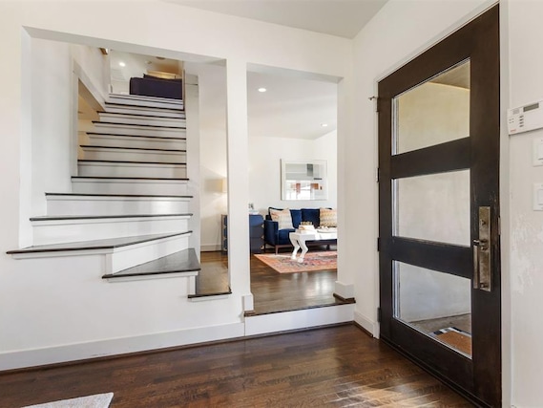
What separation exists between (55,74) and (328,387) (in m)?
3.42

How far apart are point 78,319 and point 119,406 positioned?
719 millimetres

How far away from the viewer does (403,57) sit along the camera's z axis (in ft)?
6.52

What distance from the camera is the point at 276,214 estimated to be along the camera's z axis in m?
5.96

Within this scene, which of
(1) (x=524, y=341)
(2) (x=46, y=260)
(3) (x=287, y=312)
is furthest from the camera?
(3) (x=287, y=312)

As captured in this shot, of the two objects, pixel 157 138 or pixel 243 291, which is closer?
pixel 243 291

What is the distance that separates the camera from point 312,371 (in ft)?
5.97

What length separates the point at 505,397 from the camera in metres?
1.31

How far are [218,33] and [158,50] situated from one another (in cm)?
47

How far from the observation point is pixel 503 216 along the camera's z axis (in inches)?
52.3

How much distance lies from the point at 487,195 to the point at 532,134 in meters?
0.34

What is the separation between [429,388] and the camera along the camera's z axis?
1.62 m

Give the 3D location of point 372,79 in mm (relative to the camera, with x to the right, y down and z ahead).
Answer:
(839, -1024, 2314)

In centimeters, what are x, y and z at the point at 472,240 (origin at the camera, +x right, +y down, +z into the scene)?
(109, 19, 149)

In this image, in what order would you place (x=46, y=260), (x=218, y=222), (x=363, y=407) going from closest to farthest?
(x=363, y=407)
(x=46, y=260)
(x=218, y=222)

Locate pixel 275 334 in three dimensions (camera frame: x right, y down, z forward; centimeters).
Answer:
(4, 107, 232)

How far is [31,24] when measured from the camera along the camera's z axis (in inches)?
76.5

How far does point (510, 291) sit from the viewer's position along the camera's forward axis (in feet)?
4.26

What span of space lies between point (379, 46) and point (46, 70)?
9.22ft

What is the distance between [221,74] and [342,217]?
7.77ft

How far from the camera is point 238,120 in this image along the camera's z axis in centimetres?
230

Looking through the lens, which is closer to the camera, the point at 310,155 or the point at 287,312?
the point at 287,312

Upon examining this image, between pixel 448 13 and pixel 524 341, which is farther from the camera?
pixel 448 13
